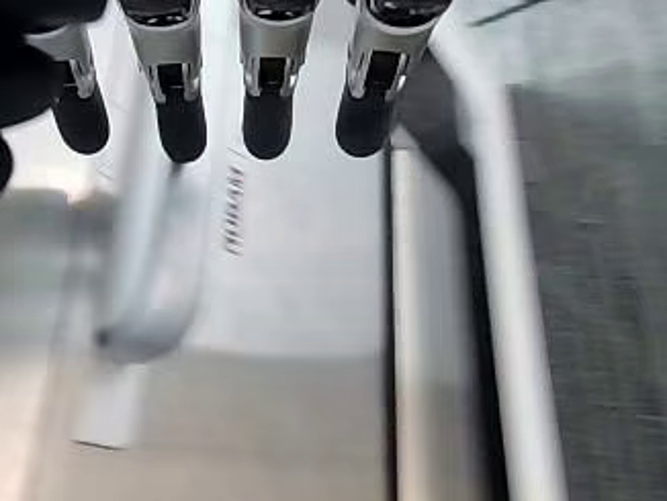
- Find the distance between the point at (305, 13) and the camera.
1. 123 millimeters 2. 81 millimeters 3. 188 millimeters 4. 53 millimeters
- 1
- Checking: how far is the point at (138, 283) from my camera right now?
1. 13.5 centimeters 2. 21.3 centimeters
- 2
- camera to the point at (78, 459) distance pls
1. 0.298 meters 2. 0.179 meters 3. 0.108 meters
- 2
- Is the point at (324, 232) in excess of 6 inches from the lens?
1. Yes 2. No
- 1
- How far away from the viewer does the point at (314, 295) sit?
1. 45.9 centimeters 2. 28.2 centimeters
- 2
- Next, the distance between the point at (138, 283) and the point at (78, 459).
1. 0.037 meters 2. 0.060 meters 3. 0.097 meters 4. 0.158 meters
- 2
